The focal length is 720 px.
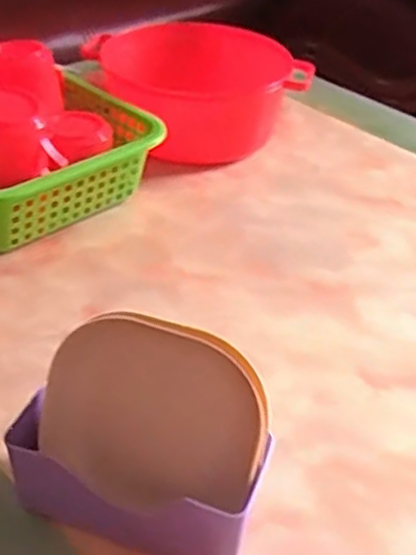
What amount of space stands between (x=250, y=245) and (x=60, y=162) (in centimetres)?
19.2

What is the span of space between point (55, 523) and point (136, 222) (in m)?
0.341

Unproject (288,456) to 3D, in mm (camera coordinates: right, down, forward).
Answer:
(54, 121, 485)

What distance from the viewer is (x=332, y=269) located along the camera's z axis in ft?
2.170

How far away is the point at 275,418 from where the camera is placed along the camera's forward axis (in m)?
0.514

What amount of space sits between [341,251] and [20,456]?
1.250 ft

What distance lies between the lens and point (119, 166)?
68.2cm

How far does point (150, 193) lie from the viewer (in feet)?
2.497

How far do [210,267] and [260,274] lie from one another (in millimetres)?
47

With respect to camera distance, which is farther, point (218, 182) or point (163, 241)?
point (218, 182)

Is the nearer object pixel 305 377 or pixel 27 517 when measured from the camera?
pixel 27 517

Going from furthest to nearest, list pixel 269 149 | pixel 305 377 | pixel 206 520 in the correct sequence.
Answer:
pixel 269 149, pixel 305 377, pixel 206 520

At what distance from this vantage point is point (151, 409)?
1.477ft

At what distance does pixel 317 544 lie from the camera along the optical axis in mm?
439

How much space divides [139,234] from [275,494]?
1.035 ft

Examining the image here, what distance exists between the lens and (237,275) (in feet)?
2.138

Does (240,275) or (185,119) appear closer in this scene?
(240,275)

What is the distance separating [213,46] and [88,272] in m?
0.425

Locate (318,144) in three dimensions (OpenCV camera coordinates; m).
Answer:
(0.136, -0.163, 0.879)

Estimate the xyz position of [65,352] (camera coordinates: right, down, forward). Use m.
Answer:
(-0.085, 0.044, 0.434)

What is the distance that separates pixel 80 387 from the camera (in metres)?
0.451

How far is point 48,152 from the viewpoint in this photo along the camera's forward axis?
2.064 ft

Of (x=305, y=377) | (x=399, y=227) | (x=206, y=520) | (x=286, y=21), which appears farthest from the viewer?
(x=286, y=21)
